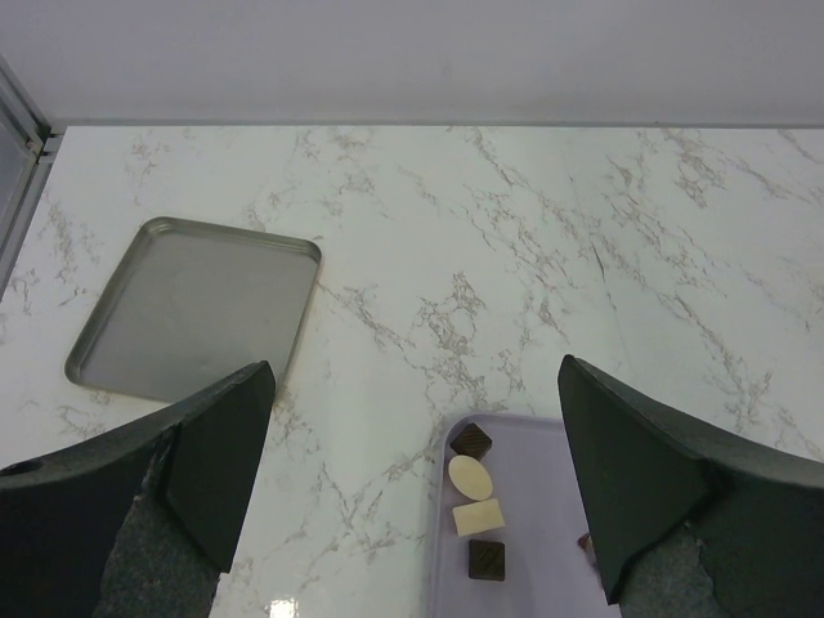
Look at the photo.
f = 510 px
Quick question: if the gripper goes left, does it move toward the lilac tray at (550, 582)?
nope
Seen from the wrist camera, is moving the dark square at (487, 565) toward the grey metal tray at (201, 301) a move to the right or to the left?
left
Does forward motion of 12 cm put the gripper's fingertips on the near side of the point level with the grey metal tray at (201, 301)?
yep
